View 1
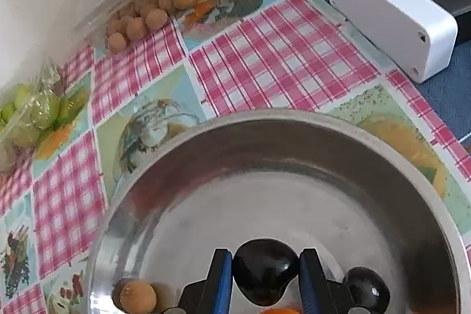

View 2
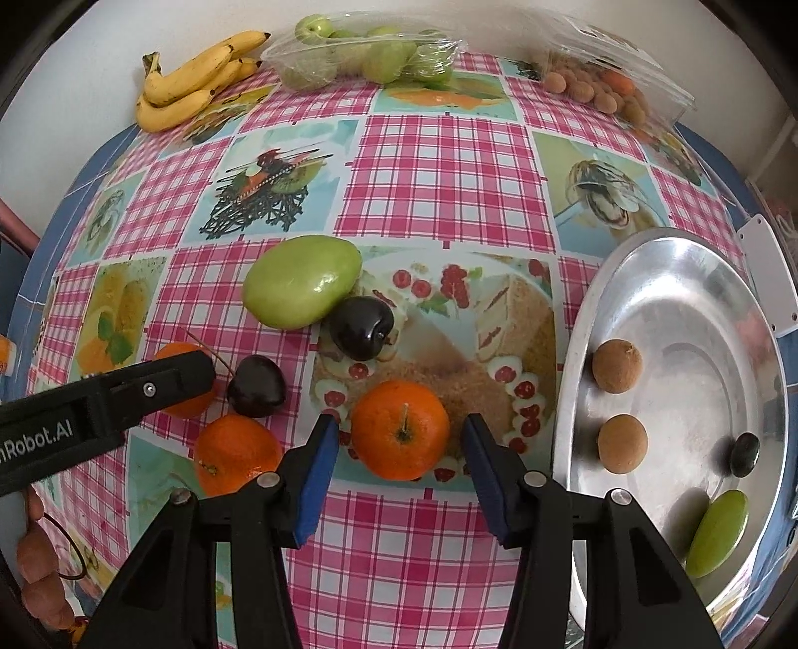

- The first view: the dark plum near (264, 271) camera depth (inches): 5
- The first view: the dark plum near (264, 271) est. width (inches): 1
